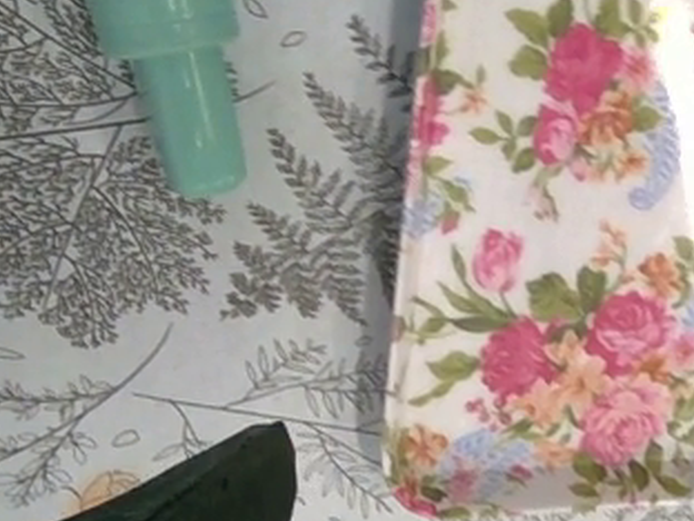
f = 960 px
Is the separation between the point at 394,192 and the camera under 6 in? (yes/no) No
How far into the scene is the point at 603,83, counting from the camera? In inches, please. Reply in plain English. The estimated depth of the point at 603,83 from the camera is 11.2 in.
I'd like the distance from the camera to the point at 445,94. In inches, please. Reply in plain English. From the viewpoint of this photo, the point at 445,94 is 10.9 in away.
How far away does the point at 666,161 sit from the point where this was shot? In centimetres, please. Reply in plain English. The point at 666,161 lies at roughly 29.5 cm from the camera.
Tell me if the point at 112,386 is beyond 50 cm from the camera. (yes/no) No
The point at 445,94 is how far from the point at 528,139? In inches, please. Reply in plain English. The distance from the point at 528,139 to the point at 445,94 is 1.1 in.
